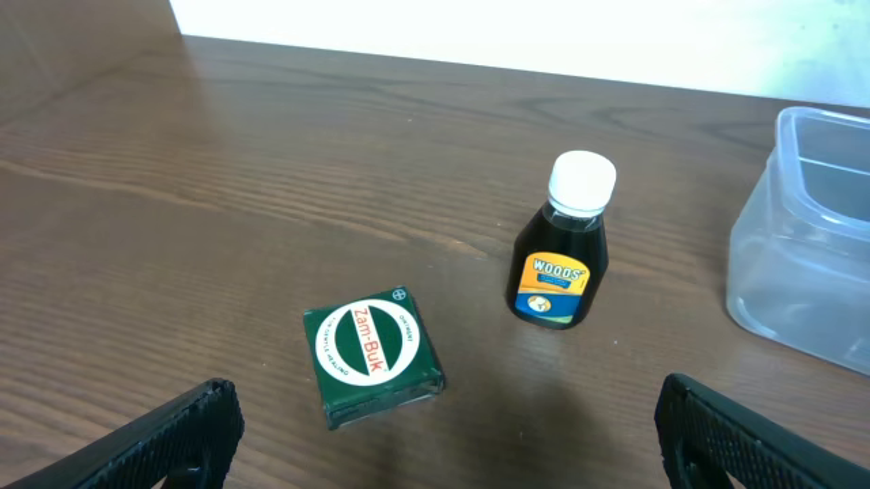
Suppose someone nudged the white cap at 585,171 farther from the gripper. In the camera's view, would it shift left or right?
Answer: Right.
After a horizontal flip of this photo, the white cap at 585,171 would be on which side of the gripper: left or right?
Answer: Left.
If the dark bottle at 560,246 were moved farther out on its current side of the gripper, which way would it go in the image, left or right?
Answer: Right.
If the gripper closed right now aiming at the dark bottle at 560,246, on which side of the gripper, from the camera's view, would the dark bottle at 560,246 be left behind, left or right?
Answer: Right.
